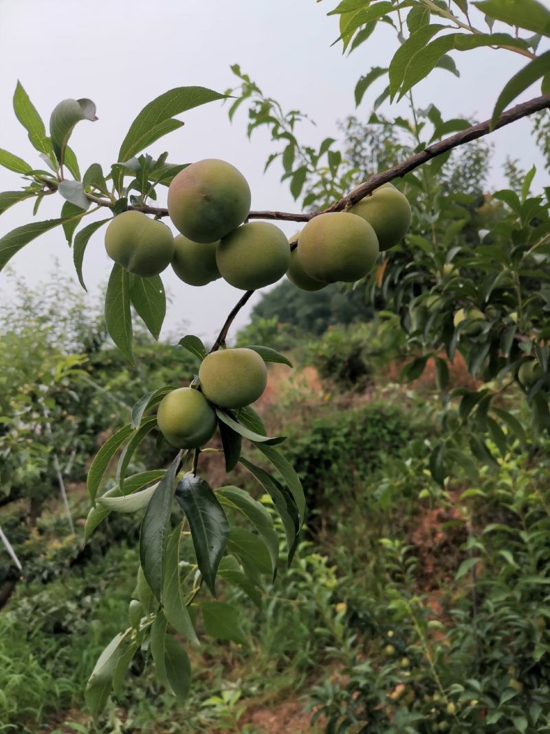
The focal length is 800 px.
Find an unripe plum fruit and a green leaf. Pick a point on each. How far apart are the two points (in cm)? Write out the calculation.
Unripe plum fruit: at (208, 199), depth: about 44.5 cm
Green leaf: at (157, 530), depth: about 45.4 cm
Offset in the image plane: about 18.8 cm
Depth offset = 45.4 - 44.5 = 0.9 cm
Straight-line distance = sqrt(offset in the image plane^2 + depth offset^2) = sqrt(18.8^2 + 0.9^2) = 18.8 cm
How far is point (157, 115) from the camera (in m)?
0.466
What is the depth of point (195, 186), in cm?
45.3
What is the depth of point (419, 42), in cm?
45.6
